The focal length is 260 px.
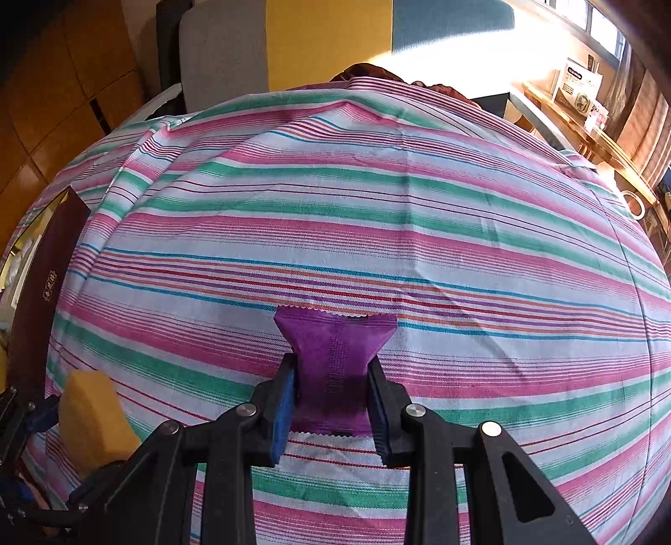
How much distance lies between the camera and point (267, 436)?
7.1cm

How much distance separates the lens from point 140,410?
118 millimetres

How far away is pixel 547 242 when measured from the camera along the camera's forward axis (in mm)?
170

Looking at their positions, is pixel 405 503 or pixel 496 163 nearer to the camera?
pixel 405 503

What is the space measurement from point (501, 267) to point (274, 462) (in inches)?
7.36

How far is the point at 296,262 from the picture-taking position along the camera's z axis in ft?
0.542

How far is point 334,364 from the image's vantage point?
10.6cm

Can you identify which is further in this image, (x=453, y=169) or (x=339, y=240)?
(x=453, y=169)

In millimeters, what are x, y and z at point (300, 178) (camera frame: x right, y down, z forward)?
(-25, -97, 202)

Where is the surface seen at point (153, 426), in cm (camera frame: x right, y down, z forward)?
(-10.7, 8.1, 11.4)

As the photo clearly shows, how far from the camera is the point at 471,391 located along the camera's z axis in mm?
124

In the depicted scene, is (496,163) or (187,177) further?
(496,163)

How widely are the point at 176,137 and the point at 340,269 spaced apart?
1.079ft

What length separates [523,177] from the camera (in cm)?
21.0

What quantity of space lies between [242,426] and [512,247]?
21.5 centimetres

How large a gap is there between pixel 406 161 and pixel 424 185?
0.037 meters

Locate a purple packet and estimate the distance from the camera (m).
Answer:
(335,360), 0.106 m

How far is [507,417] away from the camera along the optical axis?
4.42 inches
